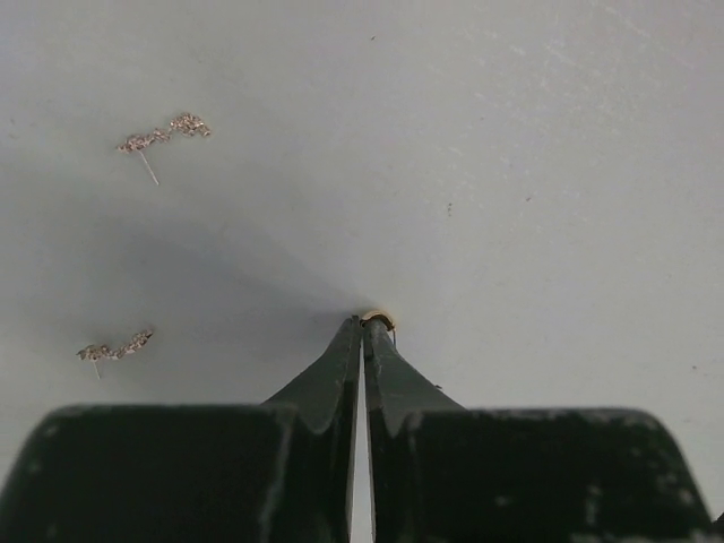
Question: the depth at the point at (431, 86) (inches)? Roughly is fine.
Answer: Maybe 5 inches.

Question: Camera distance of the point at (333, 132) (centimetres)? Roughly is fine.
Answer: 13 centimetres.

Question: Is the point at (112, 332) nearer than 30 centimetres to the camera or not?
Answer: Yes.

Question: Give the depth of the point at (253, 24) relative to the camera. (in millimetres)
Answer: Somewhere near 124 millimetres.

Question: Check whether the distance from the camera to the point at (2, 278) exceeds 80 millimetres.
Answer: Yes.

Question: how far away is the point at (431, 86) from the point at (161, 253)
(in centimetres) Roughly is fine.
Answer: Estimated: 10 centimetres.

